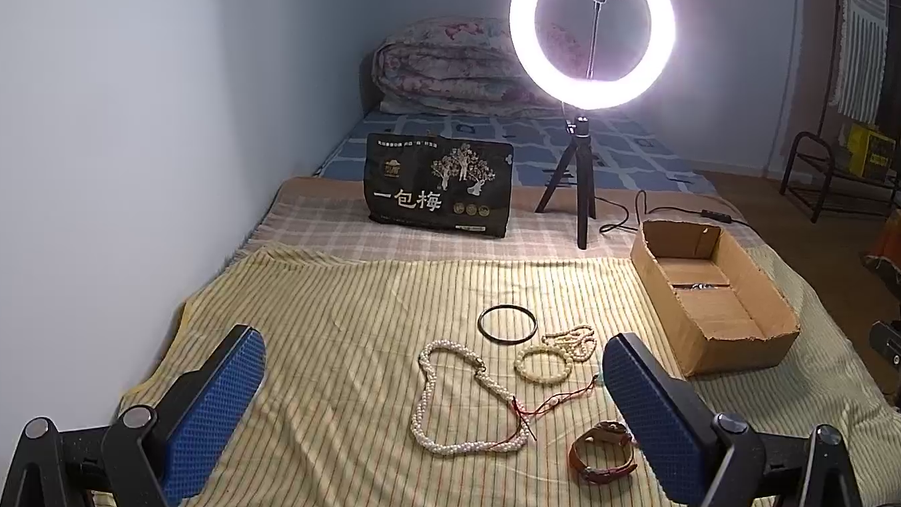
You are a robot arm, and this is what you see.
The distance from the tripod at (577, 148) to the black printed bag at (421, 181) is 0.255 m.
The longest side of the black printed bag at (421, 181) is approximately 0.236 m.
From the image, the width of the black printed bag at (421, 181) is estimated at 0.144 m.
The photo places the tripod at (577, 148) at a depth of 0.617 m.
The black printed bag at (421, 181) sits 0.649 m from the camera.
